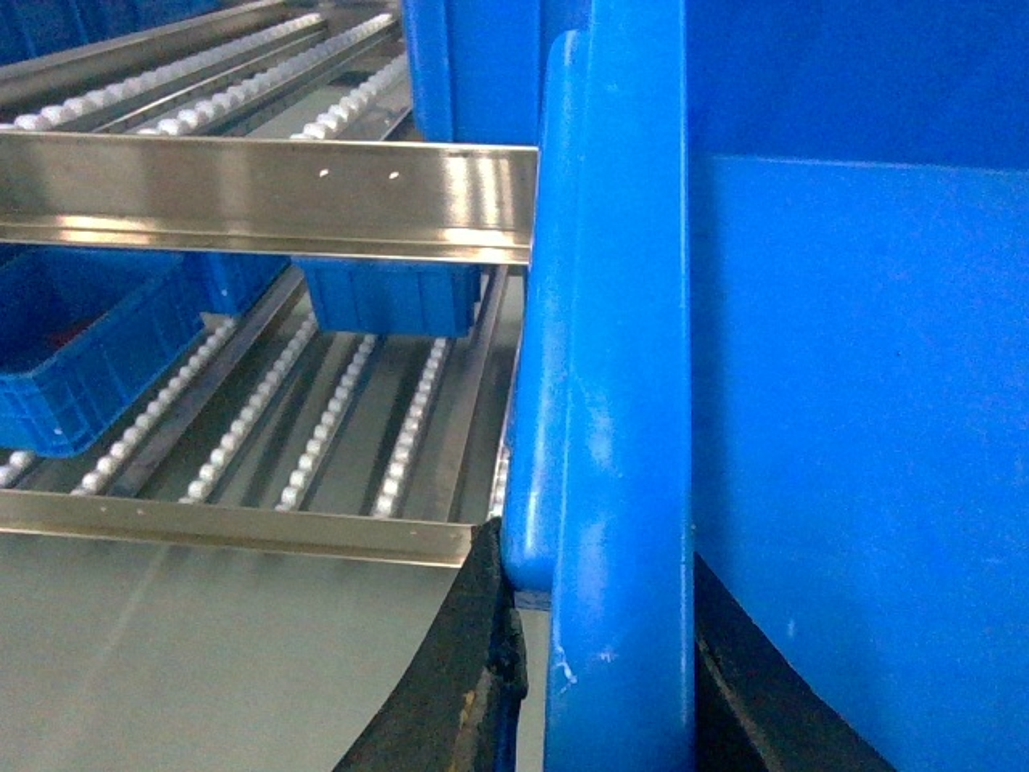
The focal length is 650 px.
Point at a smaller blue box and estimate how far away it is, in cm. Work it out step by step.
Location: (359, 296)
Edge pixels: (311, 294), (476, 302)
Size in pixels = √((476 - 311)² + (302 - 294)²) = 165 px
Actual size ≈ 32.8 cm
Depth = focal length × actual size / size in pixels = 650 × 32.8 / 165 = 129.2 cm
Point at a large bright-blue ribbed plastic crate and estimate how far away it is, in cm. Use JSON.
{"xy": [116, 325], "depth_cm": 105.3}
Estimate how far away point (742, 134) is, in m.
0.280
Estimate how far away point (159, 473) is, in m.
1.033
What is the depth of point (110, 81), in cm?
83.4
